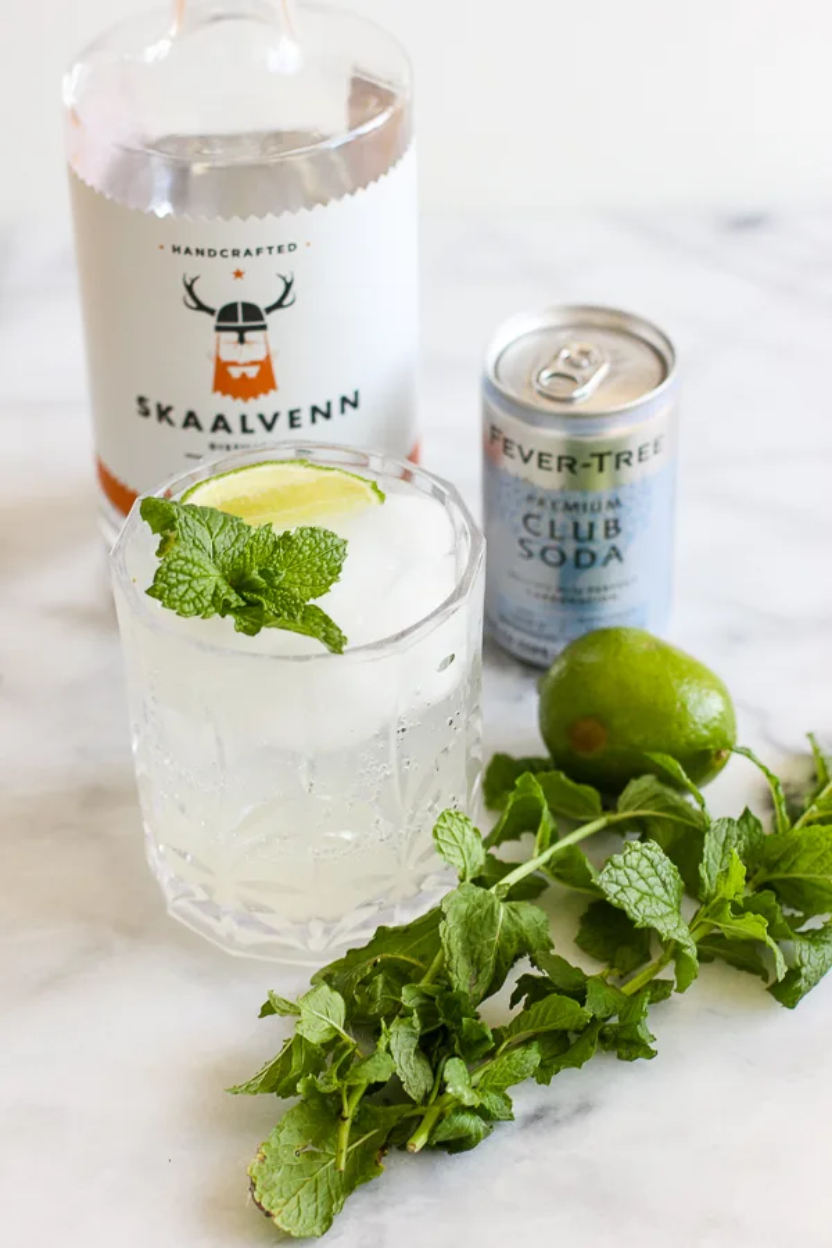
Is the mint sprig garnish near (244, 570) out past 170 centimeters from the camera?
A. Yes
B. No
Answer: B. No
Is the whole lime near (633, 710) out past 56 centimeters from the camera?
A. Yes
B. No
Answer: A. Yes
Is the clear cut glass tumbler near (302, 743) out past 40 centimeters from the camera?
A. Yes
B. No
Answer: A. Yes
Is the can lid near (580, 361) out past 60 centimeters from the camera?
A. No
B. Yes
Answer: B. Yes
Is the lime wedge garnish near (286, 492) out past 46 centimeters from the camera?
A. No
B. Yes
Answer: B. Yes
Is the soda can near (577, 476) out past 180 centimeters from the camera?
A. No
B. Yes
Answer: A. No
